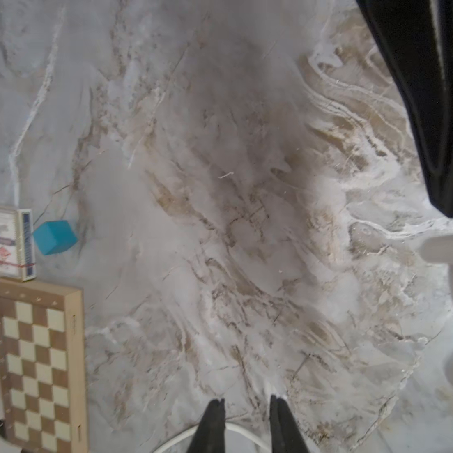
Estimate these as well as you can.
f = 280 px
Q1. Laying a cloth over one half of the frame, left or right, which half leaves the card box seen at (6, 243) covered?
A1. left

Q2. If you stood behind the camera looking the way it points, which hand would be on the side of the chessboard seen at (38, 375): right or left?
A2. left

